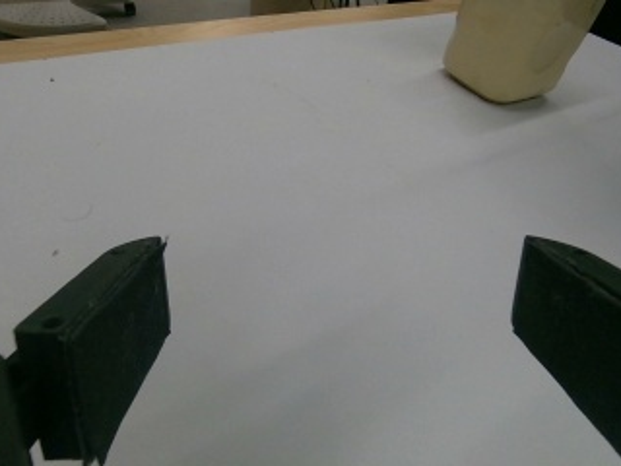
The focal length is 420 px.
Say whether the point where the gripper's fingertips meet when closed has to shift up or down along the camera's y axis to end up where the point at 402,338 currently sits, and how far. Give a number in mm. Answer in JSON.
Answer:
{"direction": "down", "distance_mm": 39}

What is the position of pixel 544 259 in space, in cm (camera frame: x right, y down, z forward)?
(4.8, 0.5, 8.7)

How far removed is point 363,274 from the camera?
20.9cm

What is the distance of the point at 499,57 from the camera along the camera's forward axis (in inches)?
13.11

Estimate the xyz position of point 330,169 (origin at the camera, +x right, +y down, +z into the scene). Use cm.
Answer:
(1.3, -4.0, 26.6)

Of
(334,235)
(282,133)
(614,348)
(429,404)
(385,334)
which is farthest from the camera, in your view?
(282,133)

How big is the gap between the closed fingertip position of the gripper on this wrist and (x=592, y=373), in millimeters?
61

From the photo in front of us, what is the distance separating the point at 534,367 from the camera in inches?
7.26

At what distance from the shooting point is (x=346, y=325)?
187 mm

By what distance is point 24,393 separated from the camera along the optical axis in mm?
60

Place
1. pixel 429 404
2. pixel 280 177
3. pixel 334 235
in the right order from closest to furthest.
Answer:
pixel 429 404 < pixel 334 235 < pixel 280 177

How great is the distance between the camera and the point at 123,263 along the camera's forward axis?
82 millimetres

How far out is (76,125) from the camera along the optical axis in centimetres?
26.6

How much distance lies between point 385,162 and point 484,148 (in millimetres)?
82

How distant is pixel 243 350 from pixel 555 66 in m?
0.34

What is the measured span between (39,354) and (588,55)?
0.58 meters

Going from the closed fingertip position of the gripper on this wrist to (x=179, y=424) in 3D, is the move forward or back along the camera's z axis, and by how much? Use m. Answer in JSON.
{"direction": "forward", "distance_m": 0.035}

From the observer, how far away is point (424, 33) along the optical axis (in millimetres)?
458

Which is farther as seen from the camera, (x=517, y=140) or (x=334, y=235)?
(x=517, y=140)

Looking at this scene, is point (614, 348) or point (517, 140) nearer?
point (614, 348)

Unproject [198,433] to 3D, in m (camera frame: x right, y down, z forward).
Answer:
(-0.040, 0.071, 0.148)

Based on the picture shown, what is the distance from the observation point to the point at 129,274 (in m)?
0.08

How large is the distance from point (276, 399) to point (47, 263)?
0.12 meters

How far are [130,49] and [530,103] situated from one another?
346mm

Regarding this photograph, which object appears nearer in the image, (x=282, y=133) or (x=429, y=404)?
(x=429, y=404)

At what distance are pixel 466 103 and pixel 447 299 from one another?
213mm

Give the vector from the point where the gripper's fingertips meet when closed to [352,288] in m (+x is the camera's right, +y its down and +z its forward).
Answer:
(0.014, 0.019, 0.088)
